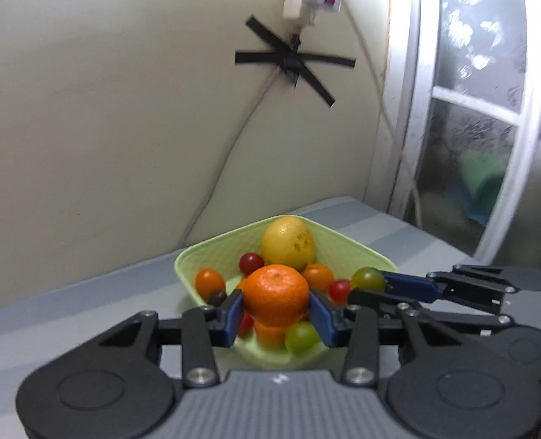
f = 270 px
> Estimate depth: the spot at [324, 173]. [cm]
49
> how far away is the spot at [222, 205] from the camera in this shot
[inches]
15
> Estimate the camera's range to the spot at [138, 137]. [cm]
28
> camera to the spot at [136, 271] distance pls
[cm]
32
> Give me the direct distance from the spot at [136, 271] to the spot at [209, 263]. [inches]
5
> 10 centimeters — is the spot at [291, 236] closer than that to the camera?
No
